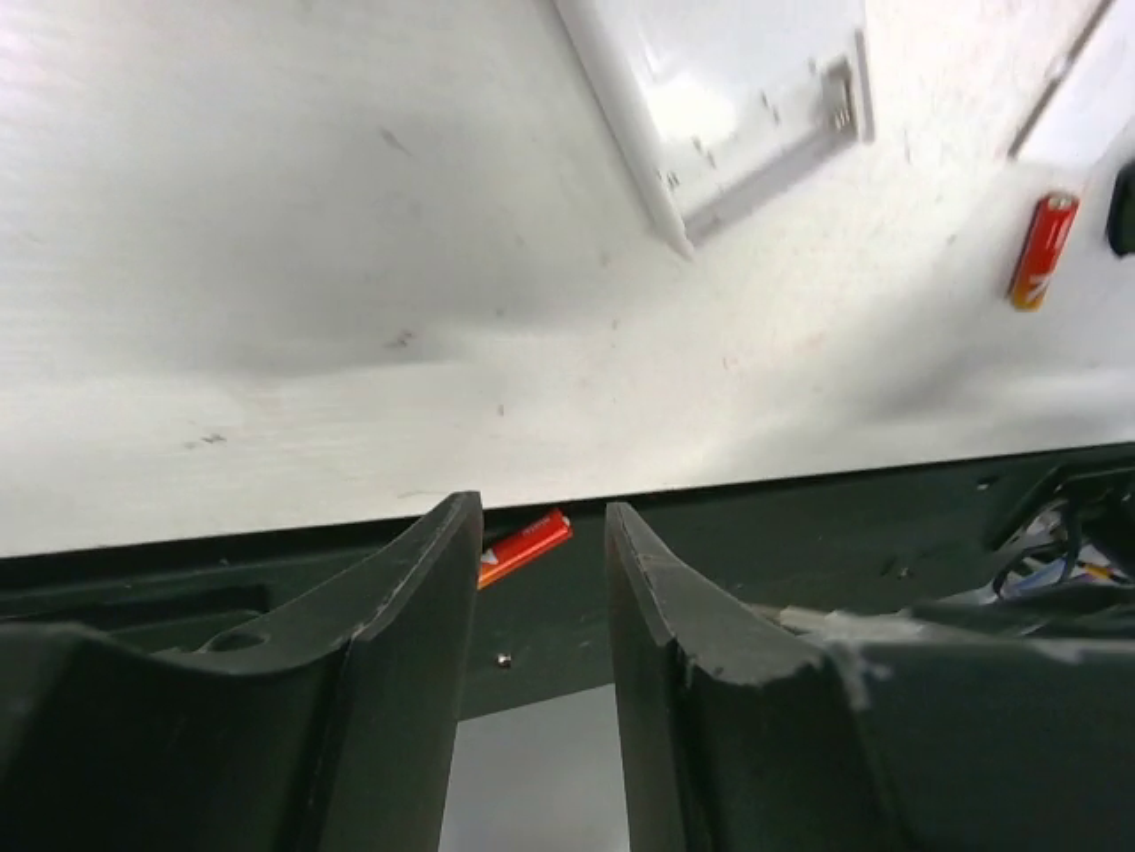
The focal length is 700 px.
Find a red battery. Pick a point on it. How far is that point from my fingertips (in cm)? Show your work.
Where the fingertips would meet: at (540, 514), depth ≈ 14.9 cm
Red battery: at (1057, 208), depth ≈ 21.8 cm
Forward = object depth - fingertip depth = 21.8 - 14.9 = 6.9 cm
Right of the fingertips ≈ 16.1 cm
Down from the fingertips ≈ -8.8 cm
Straight-line distance = √(forward² + right² + down²) = √(6.9² + 16.1² + (-8.8)²) = 19.6 cm
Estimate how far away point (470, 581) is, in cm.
13.8
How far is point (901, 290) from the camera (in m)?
0.227
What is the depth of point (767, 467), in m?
0.273
